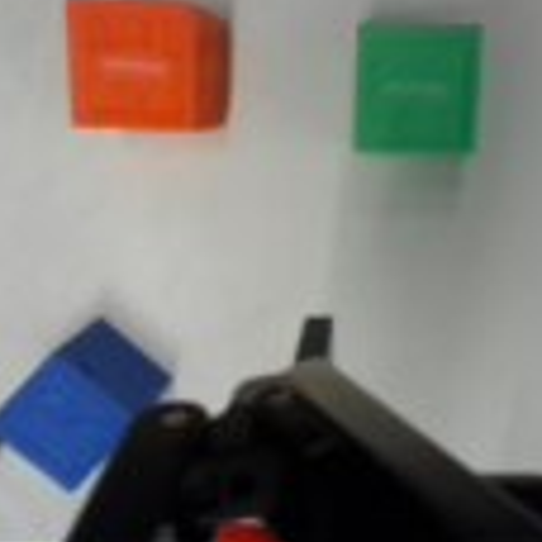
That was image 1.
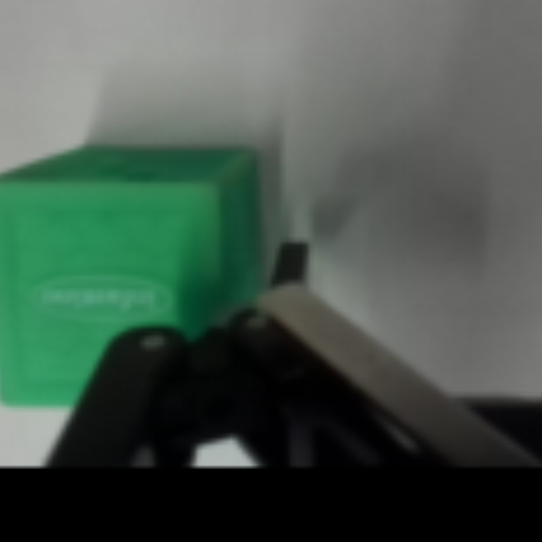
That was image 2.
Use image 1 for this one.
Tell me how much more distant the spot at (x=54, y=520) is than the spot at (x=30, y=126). 56mm
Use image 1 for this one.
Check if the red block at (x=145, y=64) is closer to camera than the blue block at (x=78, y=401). Yes
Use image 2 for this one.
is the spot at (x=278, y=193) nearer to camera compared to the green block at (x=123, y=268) No
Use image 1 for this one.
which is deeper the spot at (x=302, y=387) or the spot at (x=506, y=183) The spot at (x=506, y=183)
